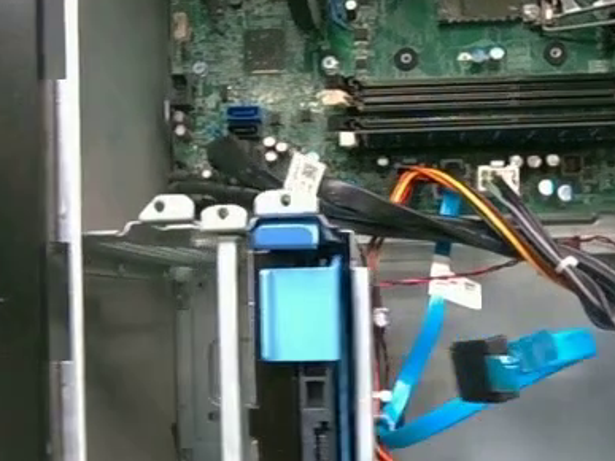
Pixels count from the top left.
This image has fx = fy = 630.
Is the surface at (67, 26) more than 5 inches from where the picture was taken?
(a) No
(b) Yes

b

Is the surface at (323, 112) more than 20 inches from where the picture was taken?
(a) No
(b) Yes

a

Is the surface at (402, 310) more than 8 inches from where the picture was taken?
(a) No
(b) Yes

b

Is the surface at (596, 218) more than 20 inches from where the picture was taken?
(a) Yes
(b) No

b

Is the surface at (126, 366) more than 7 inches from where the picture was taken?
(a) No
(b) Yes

b

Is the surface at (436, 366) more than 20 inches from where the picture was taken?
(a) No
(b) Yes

a

